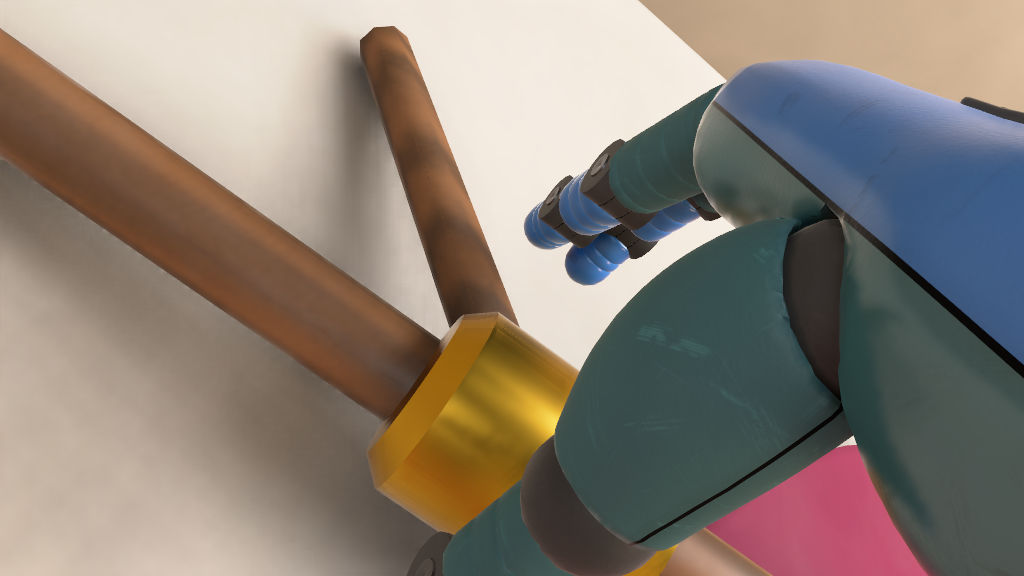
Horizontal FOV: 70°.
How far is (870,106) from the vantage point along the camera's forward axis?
0.091 m

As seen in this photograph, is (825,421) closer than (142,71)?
Yes

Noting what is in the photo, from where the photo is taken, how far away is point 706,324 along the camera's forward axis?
3.32 inches

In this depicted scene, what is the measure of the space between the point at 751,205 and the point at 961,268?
0.043 m

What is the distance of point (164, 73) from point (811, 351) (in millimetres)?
227

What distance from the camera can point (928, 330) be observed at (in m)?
0.063

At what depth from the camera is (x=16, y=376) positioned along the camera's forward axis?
179mm

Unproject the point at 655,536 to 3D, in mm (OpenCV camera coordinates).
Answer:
(19, 33, 97)

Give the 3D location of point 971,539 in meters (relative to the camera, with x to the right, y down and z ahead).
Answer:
(0.038, 0.021, 0.060)

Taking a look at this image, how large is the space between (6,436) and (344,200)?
0.406 ft

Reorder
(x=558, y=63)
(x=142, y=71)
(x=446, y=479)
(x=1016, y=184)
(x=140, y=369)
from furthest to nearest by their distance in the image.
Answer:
(x=558, y=63) → (x=142, y=71) → (x=140, y=369) → (x=446, y=479) → (x=1016, y=184)

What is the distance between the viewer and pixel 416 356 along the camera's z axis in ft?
0.602

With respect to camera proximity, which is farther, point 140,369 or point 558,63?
point 558,63

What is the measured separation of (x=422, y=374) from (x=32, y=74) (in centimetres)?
11.8

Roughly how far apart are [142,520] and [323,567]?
0.049m

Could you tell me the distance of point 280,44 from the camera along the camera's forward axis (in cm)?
27.0

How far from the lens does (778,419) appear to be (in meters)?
0.082

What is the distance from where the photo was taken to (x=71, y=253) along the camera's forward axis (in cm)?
19.8

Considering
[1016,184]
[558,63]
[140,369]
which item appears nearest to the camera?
[1016,184]

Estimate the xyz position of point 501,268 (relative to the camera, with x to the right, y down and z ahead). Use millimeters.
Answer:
(-4, -8, 290)

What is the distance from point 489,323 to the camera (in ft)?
0.605

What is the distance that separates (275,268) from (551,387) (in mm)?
73

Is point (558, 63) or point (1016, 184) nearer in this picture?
point (1016, 184)
